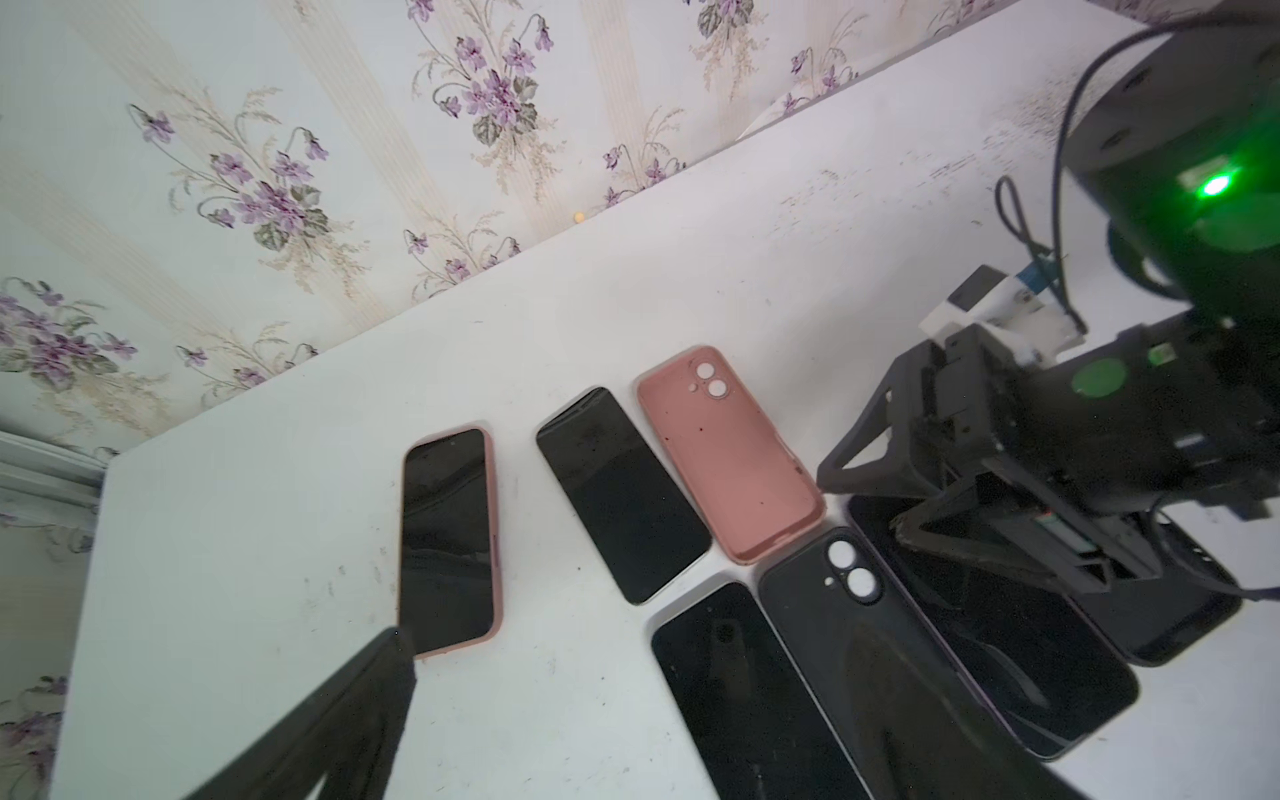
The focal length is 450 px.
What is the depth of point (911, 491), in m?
0.192
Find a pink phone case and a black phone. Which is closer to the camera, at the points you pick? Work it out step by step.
Pink phone case: pixel (753, 490), depth ≈ 31.4 cm
Black phone: pixel (771, 754), depth ≈ 24.3 cm
Compare the depths: 24.3 < 31.4
Answer: black phone
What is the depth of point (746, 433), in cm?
33.4
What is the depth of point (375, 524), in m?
0.361
